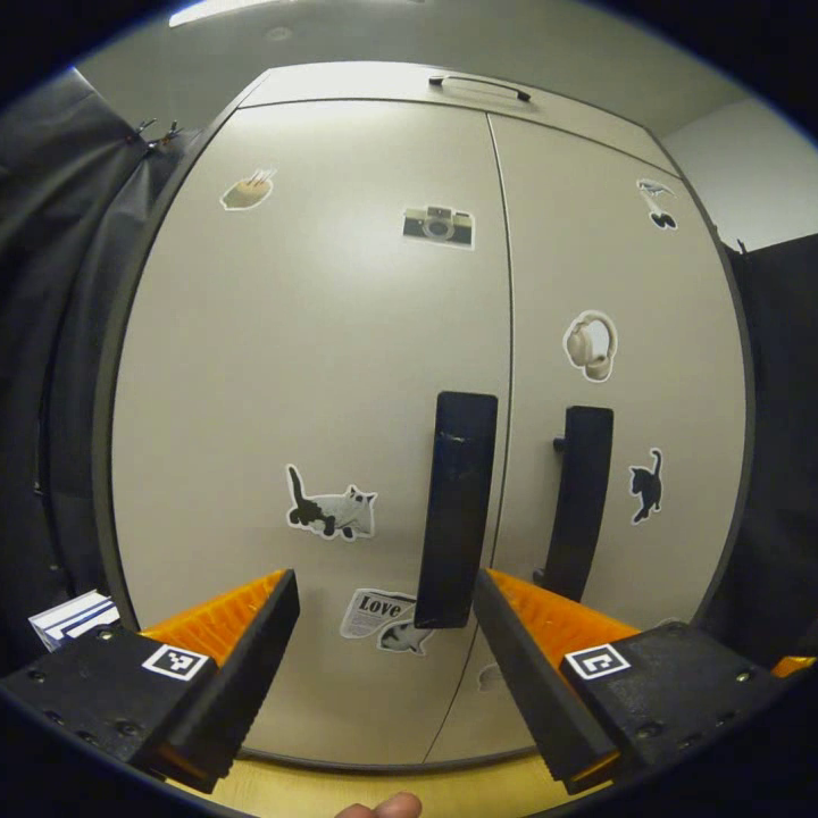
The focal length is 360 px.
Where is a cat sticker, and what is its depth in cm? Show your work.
Location: (334, 509)
Endpoints: (288, 496), (374, 523)
Span in the image = sqrt((374 - 288)^2 + (523 - 496)^2) = 90 px
Physical span ≈ 4.8 cm
Depth = focal length * physical span / span in the image = 360 * 4.8 / 90 = 19.2 cm
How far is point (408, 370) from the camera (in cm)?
18.9
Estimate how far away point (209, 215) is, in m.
0.196
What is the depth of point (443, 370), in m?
0.189
